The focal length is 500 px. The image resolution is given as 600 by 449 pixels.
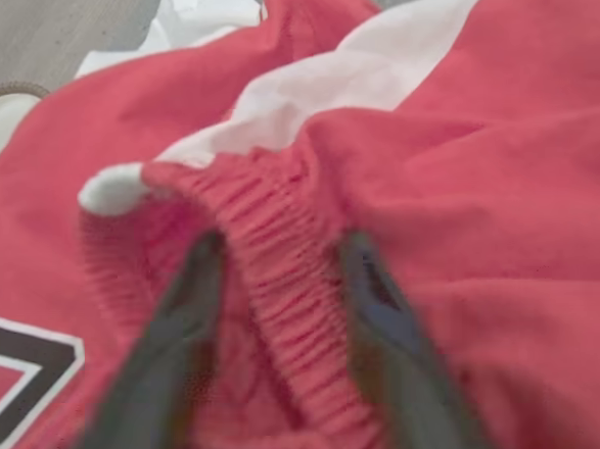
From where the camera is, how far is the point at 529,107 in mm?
149

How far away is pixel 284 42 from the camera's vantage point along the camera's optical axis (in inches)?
6.84

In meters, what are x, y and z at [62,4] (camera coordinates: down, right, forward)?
(-0.406, -0.437, 0.882)

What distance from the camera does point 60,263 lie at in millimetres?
142

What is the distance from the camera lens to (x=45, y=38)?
844mm

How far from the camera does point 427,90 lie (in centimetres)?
15.8

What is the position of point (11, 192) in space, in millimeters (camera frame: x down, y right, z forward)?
(-11, -95, 159)

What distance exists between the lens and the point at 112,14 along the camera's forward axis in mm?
851

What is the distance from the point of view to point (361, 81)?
0.159 metres

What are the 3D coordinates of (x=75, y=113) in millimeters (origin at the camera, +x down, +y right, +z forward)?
(-39, -80, 172)

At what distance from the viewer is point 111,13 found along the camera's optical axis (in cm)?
85.1

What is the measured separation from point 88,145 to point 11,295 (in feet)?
0.183

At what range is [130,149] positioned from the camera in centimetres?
16.4
